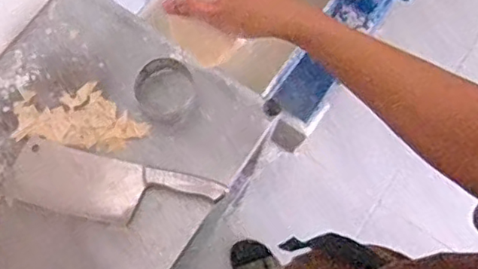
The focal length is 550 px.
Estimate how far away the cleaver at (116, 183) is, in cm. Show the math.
Opposite edges: (19, 153), (220, 200)
Physical size parallel to the image plane ≈ 27.7 cm
Size in pixels = √((220 − 19)² + (200 − 153)²) = 206 px
Distance from the camera = focal length × physical size ÷ size in pixels = 550 × 27.7 ÷ 206 = 74.0 cm
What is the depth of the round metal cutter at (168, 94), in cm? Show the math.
Opposite edges: (165, 57), (165, 124)
Physical size parallel to the image plane ≈ 9.3 cm
Size in pixels = 124 − 57 = 67 px
Distance from the camera = focal length × physical size ÷ size in pixels = 550 × 9.3 ÷ 67 = 76.3 cm
